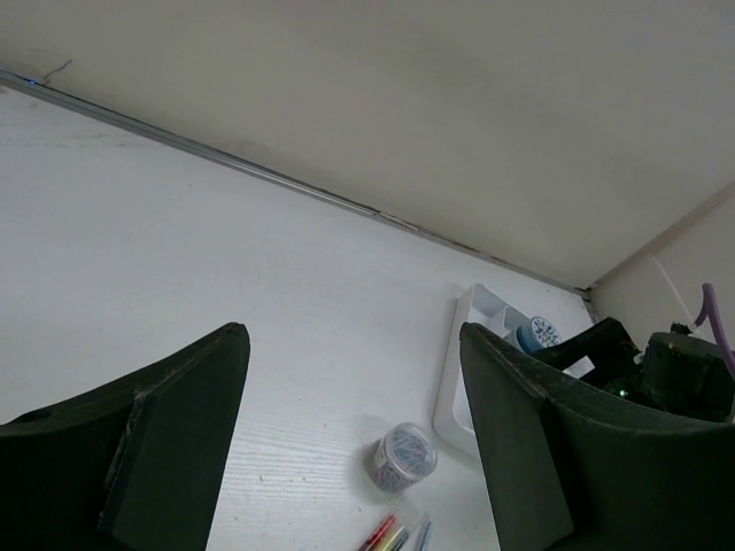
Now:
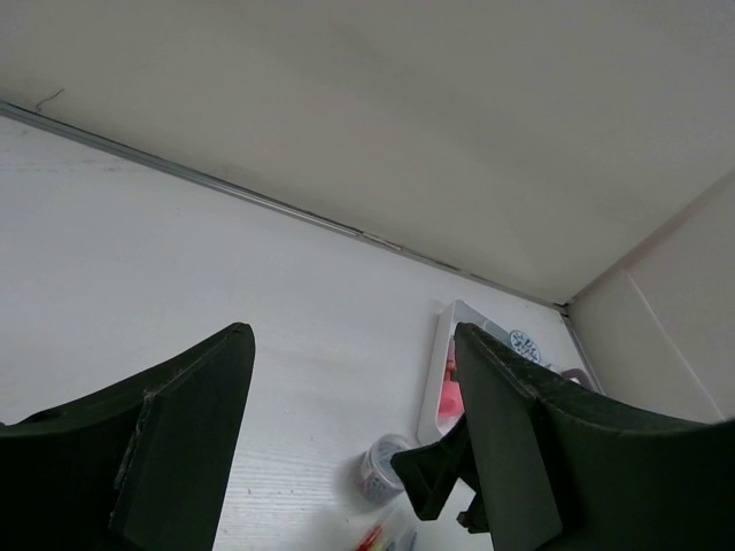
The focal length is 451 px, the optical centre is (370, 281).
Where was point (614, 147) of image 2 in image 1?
[649, 124]
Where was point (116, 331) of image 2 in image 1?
[126, 312]
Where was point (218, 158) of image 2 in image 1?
[231, 134]
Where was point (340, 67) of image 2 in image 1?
[359, 36]
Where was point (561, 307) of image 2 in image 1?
[582, 291]
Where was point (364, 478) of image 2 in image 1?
[378, 467]
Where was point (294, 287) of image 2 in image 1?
[308, 269]
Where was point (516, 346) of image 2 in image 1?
[537, 333]
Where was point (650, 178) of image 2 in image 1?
[686, 158]
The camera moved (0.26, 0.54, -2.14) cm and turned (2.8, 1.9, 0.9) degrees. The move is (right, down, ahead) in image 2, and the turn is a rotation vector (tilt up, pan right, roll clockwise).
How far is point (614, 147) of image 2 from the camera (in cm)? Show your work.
In image 1: (649, 124)
Lens distortion: small
Corrected for the turn = (649, 124) rotated by (-2.8, -1.9, -0.9) degrees = (622, 147)
Disparity in x = 622 - 614 = 8 px, too small to triangulate
Depth by eye ≈ 73.4 cm
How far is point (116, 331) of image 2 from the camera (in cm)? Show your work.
In image 1: (126, 312)
Lens distortion: small
Corrected for the turn = (126, 312) rotated by (-2.8, -1.9, -0.9) degrees = (106, 339)
Disparity in x = 106 - 116 = -10 px
Pixels from centre = 106 - 370 = -264 px
Depth = (focal length * move right - pixels from centre * move ahead) / disparity = (451 * 0.26 - (-264) * (-2.14)) / (-10) = (117.26 - 564.96) / (-10) = -447.7 / (-10) = 44.8 cm
